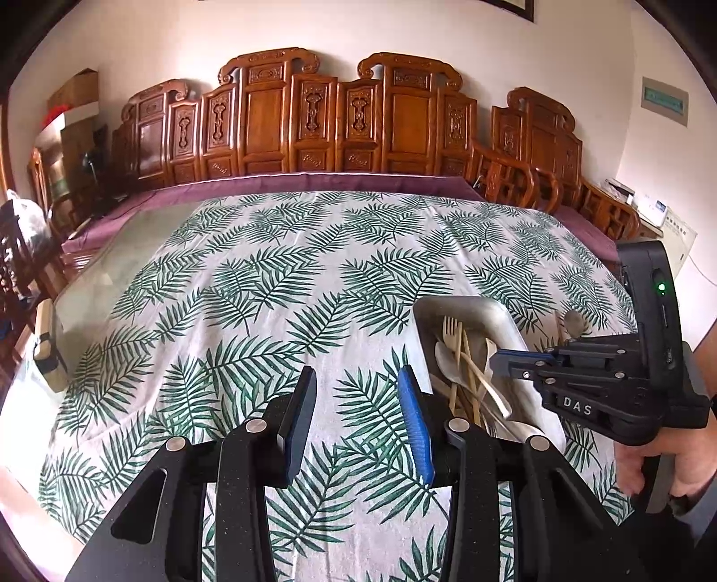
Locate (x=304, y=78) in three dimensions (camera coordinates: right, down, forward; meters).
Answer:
(-0.260, -1.088, 0.972)

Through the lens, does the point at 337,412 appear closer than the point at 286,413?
No

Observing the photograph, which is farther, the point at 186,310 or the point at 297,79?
the point at 297,79

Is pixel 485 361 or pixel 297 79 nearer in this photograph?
pixel 485 361

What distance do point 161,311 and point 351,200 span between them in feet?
1.605

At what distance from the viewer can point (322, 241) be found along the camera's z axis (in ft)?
1.606

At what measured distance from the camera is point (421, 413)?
85mm

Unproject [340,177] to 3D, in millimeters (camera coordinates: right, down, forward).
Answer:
(-76, -560, 1117)

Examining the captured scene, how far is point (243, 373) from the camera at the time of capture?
28.0 cm

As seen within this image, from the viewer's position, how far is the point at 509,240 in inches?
21.75

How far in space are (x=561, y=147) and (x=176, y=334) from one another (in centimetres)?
194.7

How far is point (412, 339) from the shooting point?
268mm

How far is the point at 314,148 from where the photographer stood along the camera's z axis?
116.4cm

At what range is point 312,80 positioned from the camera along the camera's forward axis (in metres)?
0.985

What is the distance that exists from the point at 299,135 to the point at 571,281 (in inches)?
49.32

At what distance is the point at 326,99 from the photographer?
1.044 meters

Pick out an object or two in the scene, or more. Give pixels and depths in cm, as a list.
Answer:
- tray [462,309]: 31.8 cm

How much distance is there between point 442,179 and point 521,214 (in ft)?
1.953
